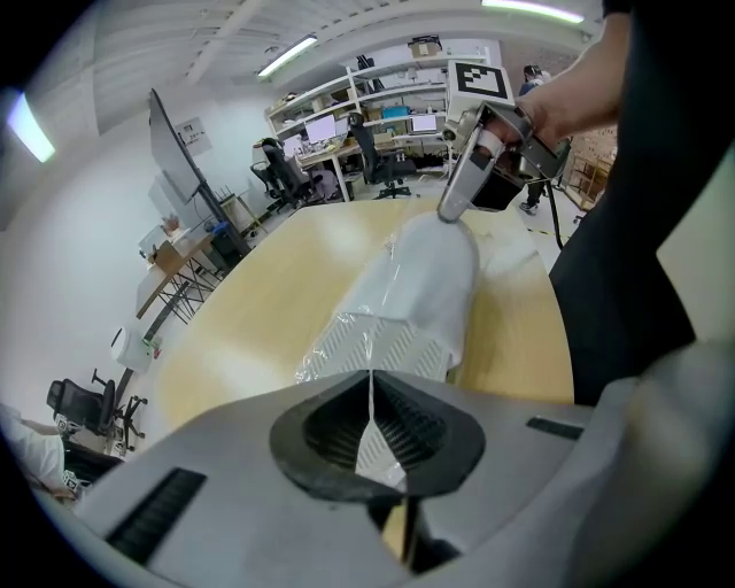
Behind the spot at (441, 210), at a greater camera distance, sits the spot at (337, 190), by two hundred thirty-two centimetres.
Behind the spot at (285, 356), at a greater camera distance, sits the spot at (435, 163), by two hundred thirty-one centimetres.
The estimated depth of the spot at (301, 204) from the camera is two hundred seventy-five centimetres.
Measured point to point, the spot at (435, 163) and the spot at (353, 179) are one hundred forty-six centimetres apart.
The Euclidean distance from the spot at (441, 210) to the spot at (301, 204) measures three hundred seventeen centimetres.
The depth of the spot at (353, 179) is two hundred forty-five centimetres.
